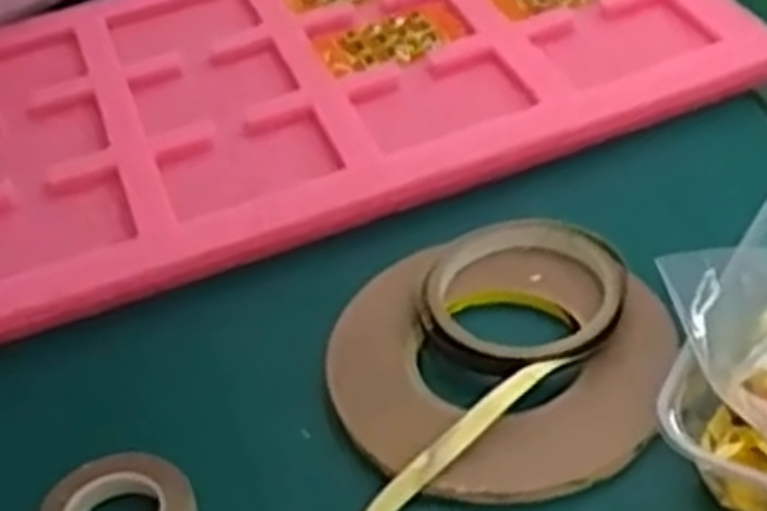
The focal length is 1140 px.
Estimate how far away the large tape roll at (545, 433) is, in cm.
50.9
